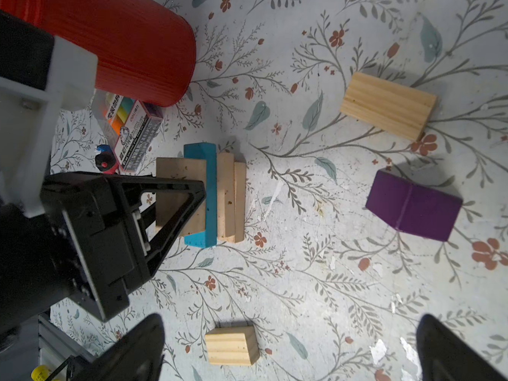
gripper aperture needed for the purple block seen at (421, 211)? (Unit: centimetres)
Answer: Measured across, the purple block seen at (421, 211) comes to 2.9 centimetres.
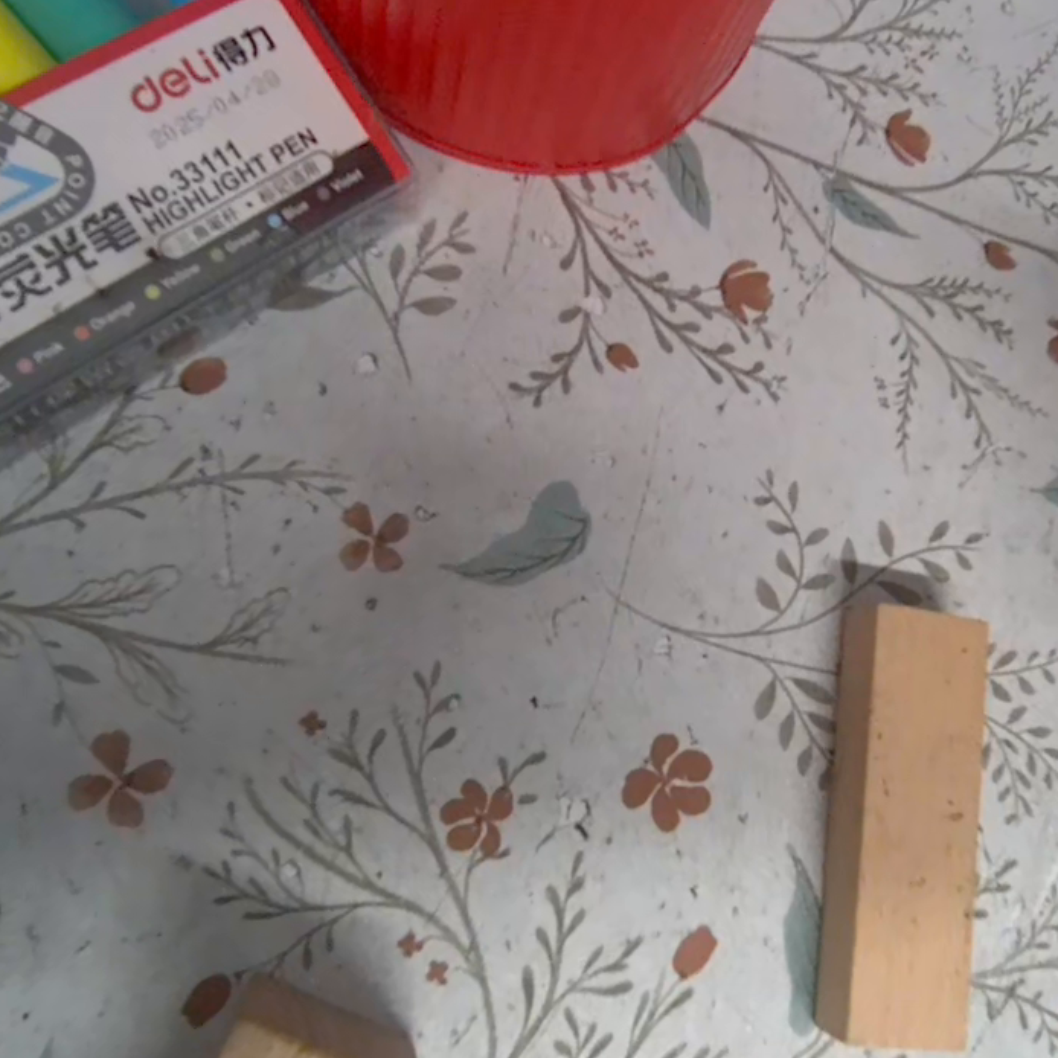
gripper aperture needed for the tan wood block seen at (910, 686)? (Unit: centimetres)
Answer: Measured across, the tan wood block seen at (910, 686) comes to 2.8 centimetres.
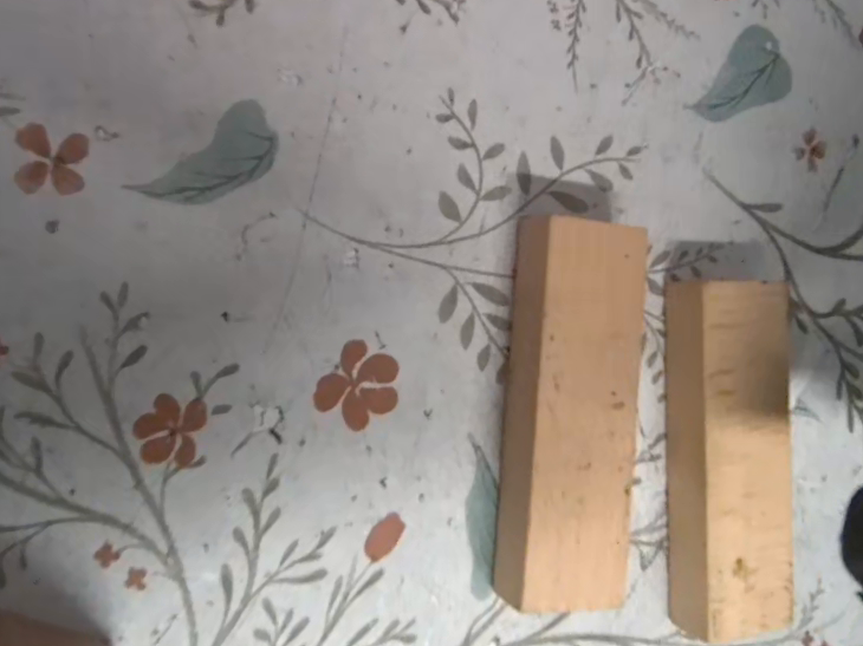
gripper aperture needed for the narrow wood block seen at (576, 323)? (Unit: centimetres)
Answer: Measured across, the narrow wood block seen at (576, 323) comes to 2.8 centimetres.
